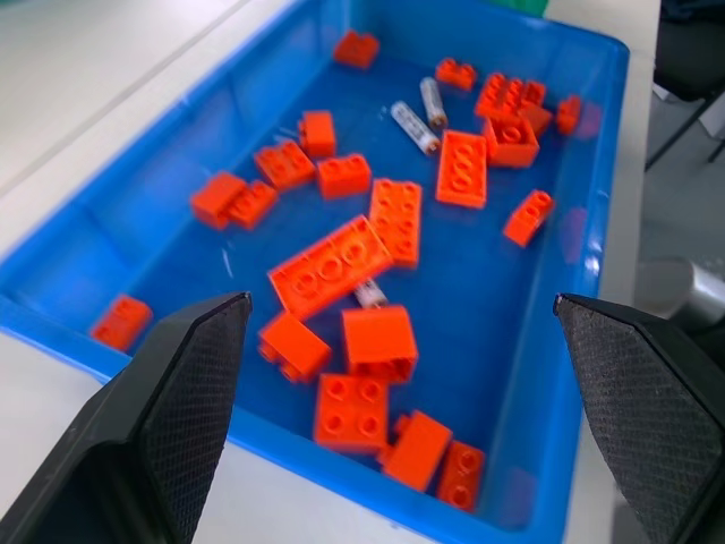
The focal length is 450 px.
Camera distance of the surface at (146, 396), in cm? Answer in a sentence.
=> From where the picture was taken, the surface at (146, 396) is about 6.0 centimeters away.
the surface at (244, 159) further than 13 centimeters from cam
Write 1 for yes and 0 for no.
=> 1
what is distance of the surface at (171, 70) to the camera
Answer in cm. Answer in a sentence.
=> Along the camera's viewing axis, the surface at (171, 70) is 34.5 centimeters out.
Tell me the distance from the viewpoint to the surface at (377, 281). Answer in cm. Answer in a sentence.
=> The surface at (377, 281) has a depth from the camera of 24.9 centimeters.
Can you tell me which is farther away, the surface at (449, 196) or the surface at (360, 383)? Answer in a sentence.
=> As for the surface at (449, 196) and the surface at (360, 383), the farther away is the surface at (449, 196).
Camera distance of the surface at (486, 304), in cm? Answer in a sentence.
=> The surface at (486, 304) appears at a camera distance of 24.6 centimeters.
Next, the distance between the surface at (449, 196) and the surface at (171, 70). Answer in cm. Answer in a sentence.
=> Measured in 3D, the distance from the surface at (449, 196) to the surface at (171, 70) is 24.1 centimeters.
